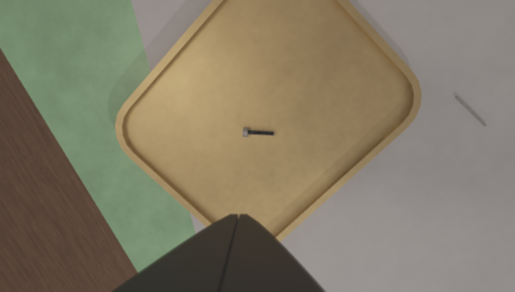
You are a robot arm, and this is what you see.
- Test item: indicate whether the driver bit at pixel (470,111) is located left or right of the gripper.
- right
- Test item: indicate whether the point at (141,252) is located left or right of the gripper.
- left
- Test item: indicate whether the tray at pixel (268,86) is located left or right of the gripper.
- right
